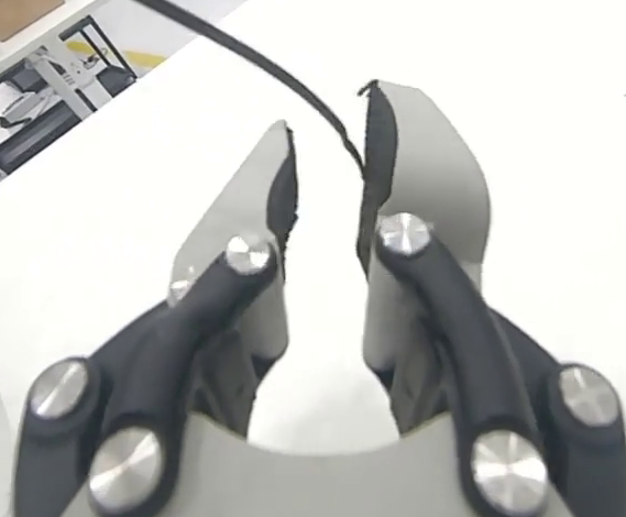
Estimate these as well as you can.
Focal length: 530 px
depth from camera for point (322,336)
Measure in cm. Just the number. 26.7
Checking: how far is point (496,408) from point (42,433) in cm? Just the number. 5.7
Does point (461,45) or point (42,433) sit farther from the camera? point (461,45)
Let me know the depth of point (204,318). Measure in cm. Just the number. 7.8
point (496,408) vs point (142,243), which is further away point (142,243)
Give me the depth of point (318,354). Measure in cm. Just the number. 26.2
Distance from point (204,318) to point (322,336) in cm? Just the number. 19.3
